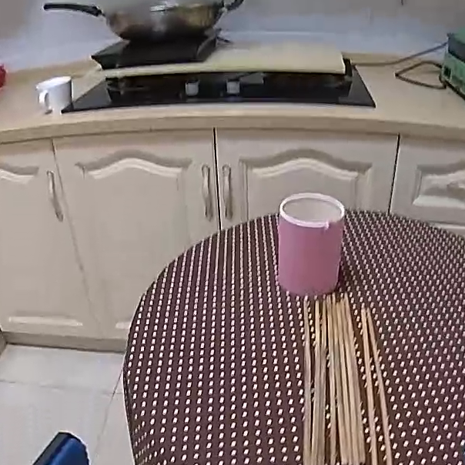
Does the pink cup fall inside the right half of the frame?

yes

Scanning sideways across the image, starting from which edge, left or right, would the pink cup turn up sooner?

right

